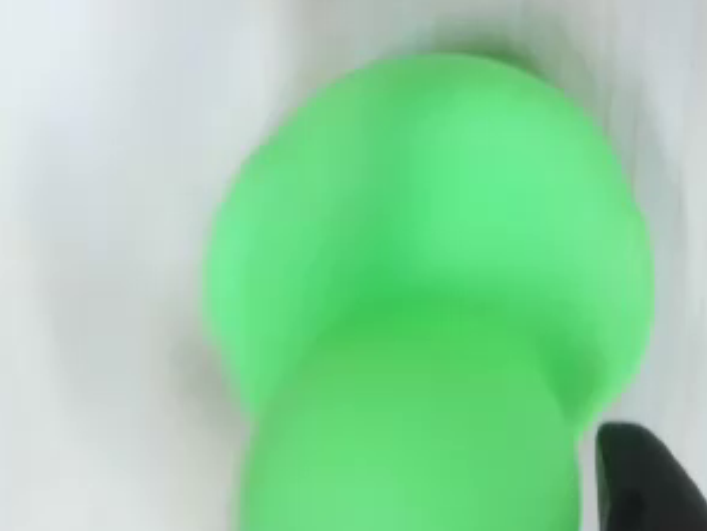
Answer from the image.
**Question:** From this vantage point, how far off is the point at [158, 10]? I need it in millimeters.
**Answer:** Looking through the camera, the point at [158, 10] is about 131 mm away.

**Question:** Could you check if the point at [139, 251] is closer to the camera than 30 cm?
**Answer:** Yes

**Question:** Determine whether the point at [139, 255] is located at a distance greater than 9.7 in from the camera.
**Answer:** No

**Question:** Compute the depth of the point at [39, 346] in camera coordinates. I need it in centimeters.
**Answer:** The range from the camera to the point at [39, 346] is 14.1 cm.

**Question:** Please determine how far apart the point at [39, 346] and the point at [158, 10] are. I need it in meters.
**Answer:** distance from the point at [39, 346] to the point at [158, 10] is roughly 0.057 m

